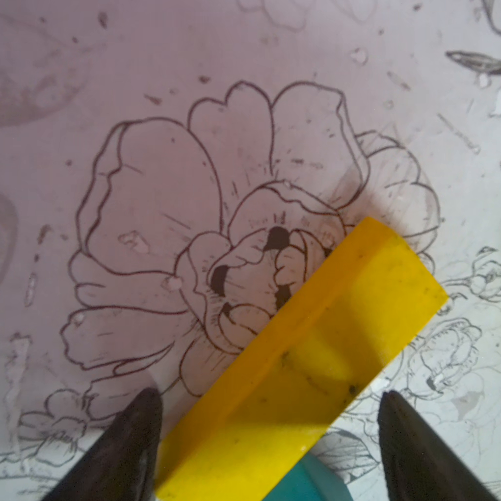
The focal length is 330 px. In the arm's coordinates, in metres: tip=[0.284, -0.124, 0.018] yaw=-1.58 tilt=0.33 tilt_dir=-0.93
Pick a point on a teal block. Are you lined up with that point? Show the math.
Teal block: at (309, 496)
Where the gripper would land: (272, 408)
Error right in the picture ≈ 0.010 m
Error up in the picture ≈ -0.028 m
Picture right, in the arm's axes = (cos(yaw), sin(yaw)) = (cos(-1.58), sin(-1.58)) = (-0.009, -1.000)
Picture up, in the arm's axes = (-sin(yaw), cos(yaw)) = (1.000, -0.009)
Move = error right × picture right + error up × picture up = 0.010 × (-0.009, -1.000) + (-0.028) × (1.000, -0.009) = (-0.028, -0.010) m
Goal = tip + move = (0.284, -0.124) + (-0.028, -0.010) = (0.256, -0.134) m
Length of the move = √((-0.028)² + (-0.010)²) = 0.030 m
Lined up (within 0.02 m)? 0.030 ≥ 0.02, so no
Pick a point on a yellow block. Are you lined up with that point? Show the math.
Yellow block: at (368, 300)
Where the gripper would land: (272, 408)
Error right in the picture ≈ 0.025 m
Error up in the picture ≈ 0.032 m
Picture right, in the arm's axes = (cos(yaw), sin(yaw)) = (cos(-1.58), sin(-1.58)) = (-0.009, -1.000)
Picture up, in the arm's axes = (-sin(yaw), cos(yaw)) = (1.000, -0.009)
Move = error right × picture right + error up × picture up = 0.025 × (-0.009, -1.000) + 0.032 × (1.000, -0.009) = (0.032, -0.025) m
Goal = tip + move = (0.284, -0.124) + (0.032, -0.025) = (0.316, -0.149) m
Length of the move = √(0.032² + (-0.025)²) = 0.041 m
Lined up (within 0.02 m)? 0.041 ≥ 0.02, so no
